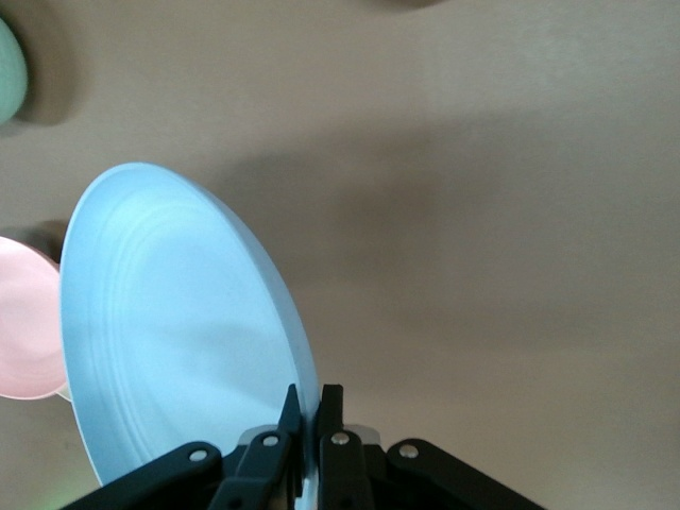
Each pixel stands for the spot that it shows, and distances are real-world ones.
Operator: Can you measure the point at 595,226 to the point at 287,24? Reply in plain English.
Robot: About 0.294m, straight-line.
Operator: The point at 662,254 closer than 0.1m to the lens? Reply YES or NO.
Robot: NO.
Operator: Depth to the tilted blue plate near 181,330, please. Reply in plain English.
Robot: Somewhere near 0.215m.
